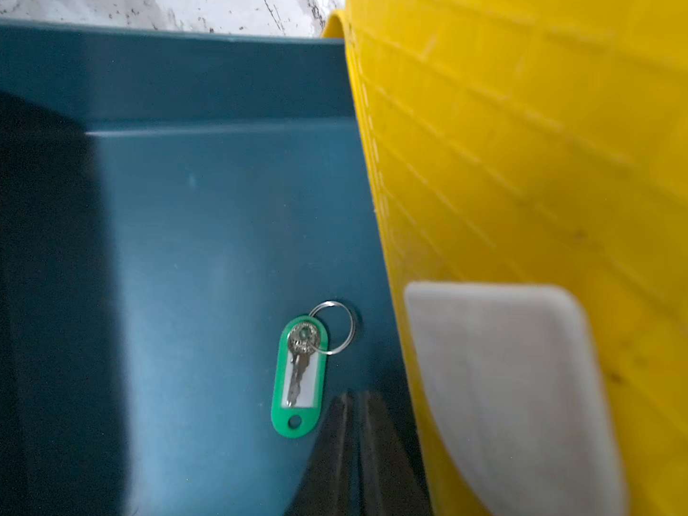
Determine if the green tag is positioned left of the end effector. Answer in JSON.
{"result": true}
Approach-axis distance from fingertips to the green tag, please. [cm] Answer in JSON.
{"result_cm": 2.9}
